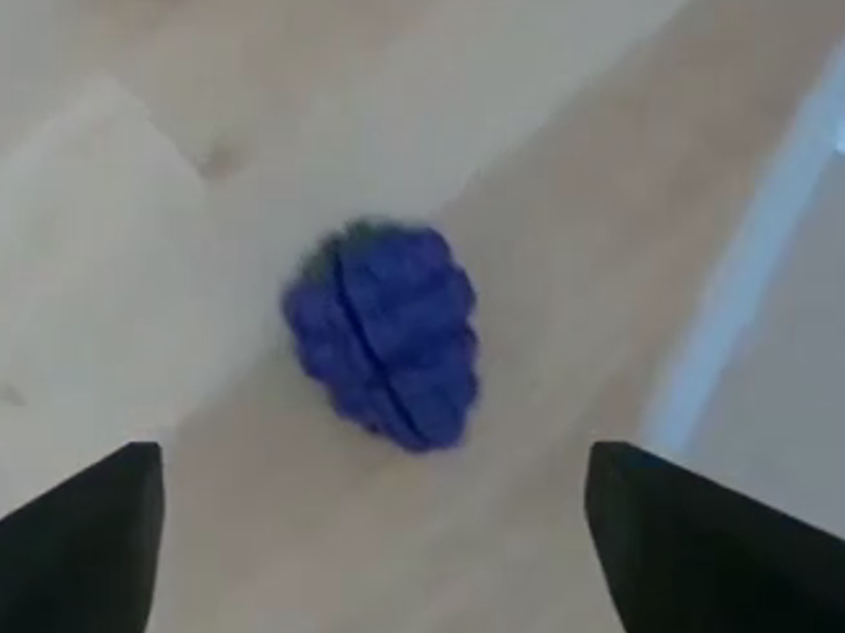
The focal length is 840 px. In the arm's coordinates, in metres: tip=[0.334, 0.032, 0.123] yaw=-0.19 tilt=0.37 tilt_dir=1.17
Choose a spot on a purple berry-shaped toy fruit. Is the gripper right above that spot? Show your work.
Purple berry-shaped toy fruit: at (378, 298)
Spot straight below the gripper: (306, 414)
Offset right in the image ≈ 0.014 m
Offset up in the image ≈ 0.030 m
Image right, in the arm's axes = (cos(yaw), sin(yaw)) = (cos(-0.19), sin(-0.19)) = (0.982, -0.189)
Image up, in the arm's axes = (-sin(yaw), cos(yaw)) = (0.189, 0.982)
Move = offset right * image right + offset up * image up = 0.014 * (0.982, -0.189) + 0.030 * (0.189, 0.982) = (0.019, 0.027) m
Goal = tip + move = (0.334, 0.032) + (0.019, 0.027) = (0.353, 0.059) m
Length of the move = sqrt(0.019^2 + 0.027^2) = 0.033 m
Lined up (within 0.02 m)? 0.033 >= 0.02, so no
